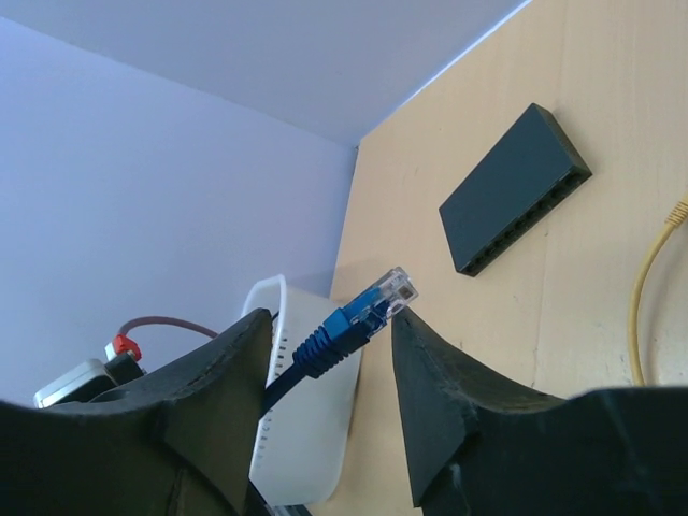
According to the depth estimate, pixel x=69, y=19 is 27.3in from the camera.
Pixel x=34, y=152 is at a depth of 28.1in.
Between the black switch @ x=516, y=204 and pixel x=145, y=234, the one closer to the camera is the black switch @ x=516, y=204.
